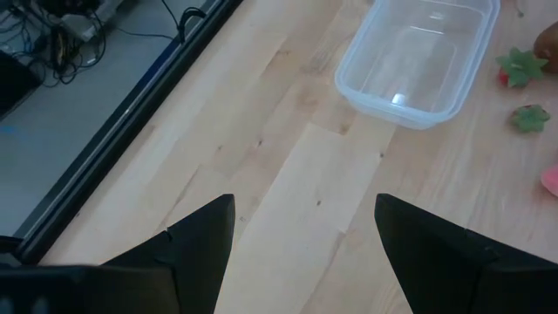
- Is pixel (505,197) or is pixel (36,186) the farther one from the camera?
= pixel (36,186)
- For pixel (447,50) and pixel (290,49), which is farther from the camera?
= pixel (290,49)
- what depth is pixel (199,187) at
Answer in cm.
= 33.1
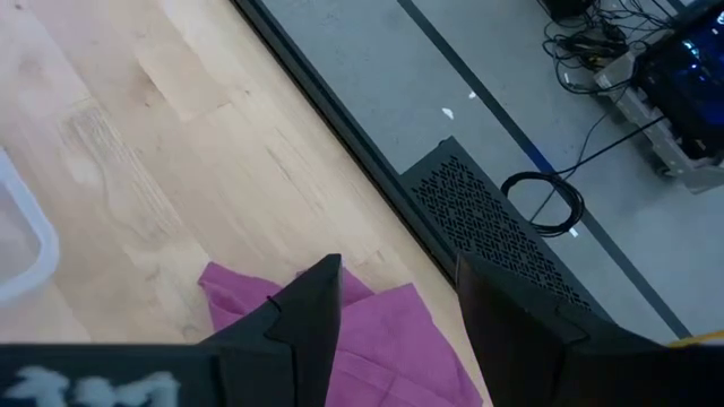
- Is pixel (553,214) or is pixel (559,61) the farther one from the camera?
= pixel (559,61)
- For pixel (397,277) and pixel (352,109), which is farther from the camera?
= pixel (352,109)
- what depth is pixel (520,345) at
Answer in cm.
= 7.0
